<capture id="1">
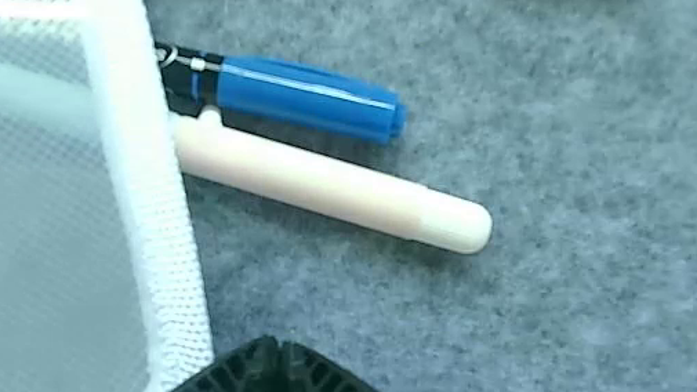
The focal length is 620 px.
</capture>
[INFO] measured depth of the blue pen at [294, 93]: 132 mm
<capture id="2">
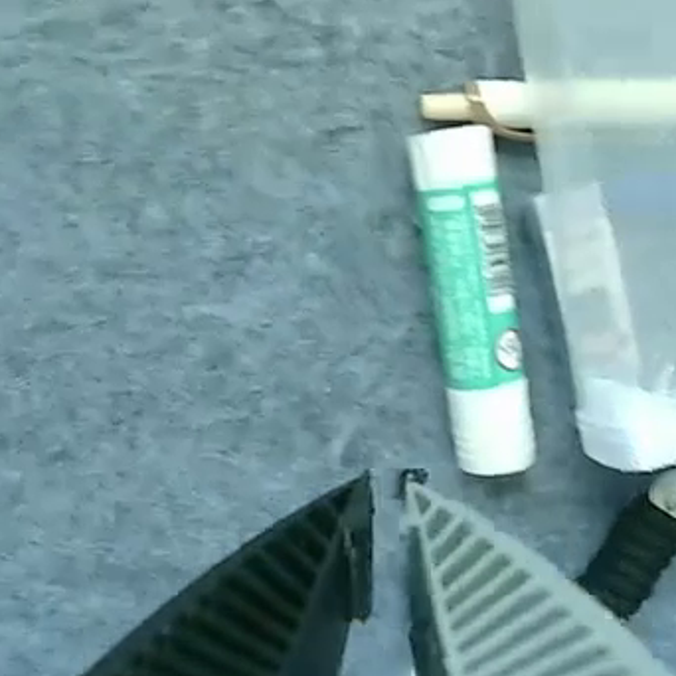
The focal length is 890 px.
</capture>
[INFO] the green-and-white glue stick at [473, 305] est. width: 19 mm
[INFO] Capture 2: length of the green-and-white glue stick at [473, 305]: 83 mm
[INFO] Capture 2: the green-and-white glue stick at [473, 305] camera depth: 209 mm
